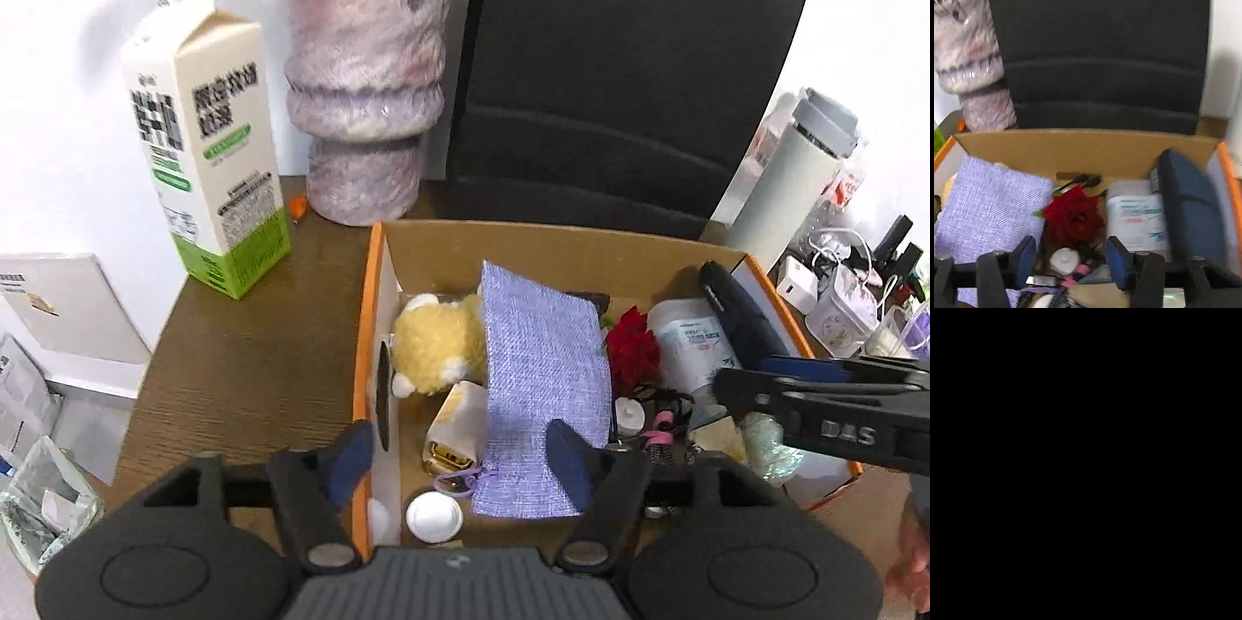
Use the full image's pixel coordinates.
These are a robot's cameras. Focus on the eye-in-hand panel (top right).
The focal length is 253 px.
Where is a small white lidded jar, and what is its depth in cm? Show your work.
Position in the image: (1064, 260)
Endpoints: (1057, 273), (1071, 249)
Apparent size = sqrt((1071 - 1057)**2 + (273 - 249)**2) = 28 px
Physical size ~ 2.7 cm
Distance = focal length * physical size / apparent size = 253 * 2.7 / 28 = 24.4 cm
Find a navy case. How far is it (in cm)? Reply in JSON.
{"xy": [1189, 205], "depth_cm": 17.8}
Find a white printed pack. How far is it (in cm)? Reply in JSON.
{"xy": [1138, 221], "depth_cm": 21.3}
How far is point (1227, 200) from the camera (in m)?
0.194
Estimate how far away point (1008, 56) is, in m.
0.284
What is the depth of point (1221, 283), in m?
0.072
